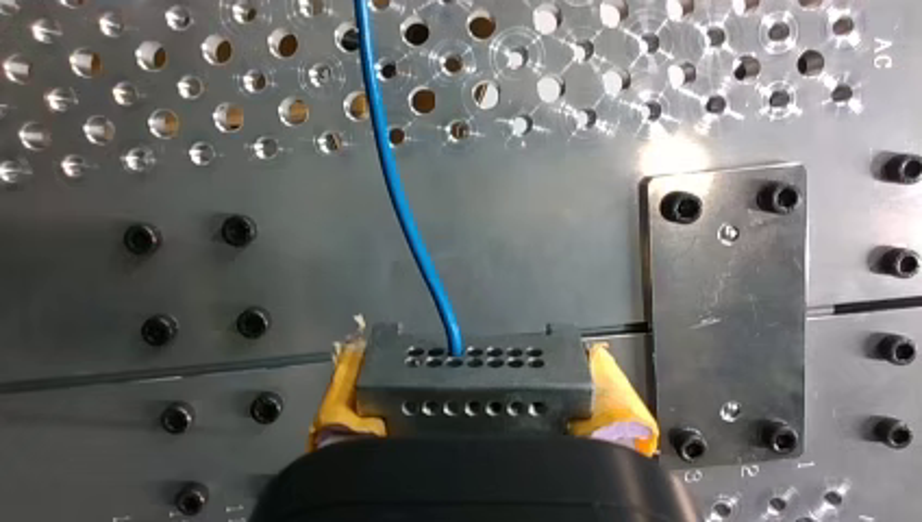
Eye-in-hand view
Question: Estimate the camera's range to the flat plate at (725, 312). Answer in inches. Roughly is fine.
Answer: The flat plate at (725, 312) appears at a camera distance of 8 in.

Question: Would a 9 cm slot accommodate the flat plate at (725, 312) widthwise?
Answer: yes

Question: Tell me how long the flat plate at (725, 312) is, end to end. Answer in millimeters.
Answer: The longest side of the flat plate at (725, 312) is approximately 100 mm.

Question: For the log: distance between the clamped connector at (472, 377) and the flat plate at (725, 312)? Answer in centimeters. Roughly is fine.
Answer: The distance from the clamped connector at (472, 377) to the flat plate at (725, 312) is 13 cm.

